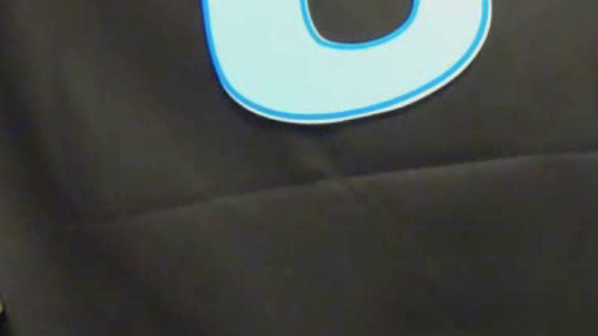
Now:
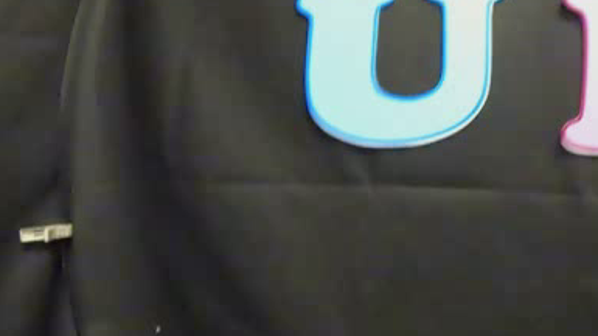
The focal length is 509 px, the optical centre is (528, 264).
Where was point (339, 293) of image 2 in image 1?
[333, 325]
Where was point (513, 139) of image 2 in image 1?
[539, 79]
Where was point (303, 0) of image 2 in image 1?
out of view
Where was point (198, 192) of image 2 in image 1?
[116, 225]
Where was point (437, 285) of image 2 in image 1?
[463, 298]
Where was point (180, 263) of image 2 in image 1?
[128, 315]
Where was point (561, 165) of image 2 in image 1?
out of view
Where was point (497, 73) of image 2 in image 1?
out of view
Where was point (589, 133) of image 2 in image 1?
out of view
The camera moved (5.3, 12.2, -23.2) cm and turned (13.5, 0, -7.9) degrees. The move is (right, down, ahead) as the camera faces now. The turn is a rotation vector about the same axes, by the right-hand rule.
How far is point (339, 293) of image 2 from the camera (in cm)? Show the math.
Match in image 1: (333, 325)
Lens distortion: too large to triangulate
Depth by eye ≈ 74.9 cm
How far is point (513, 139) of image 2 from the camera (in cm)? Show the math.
Match in image 1: (539, 79)
Lens distortion: too large to triangulate
Depth by eye ≈ 72.4 cm
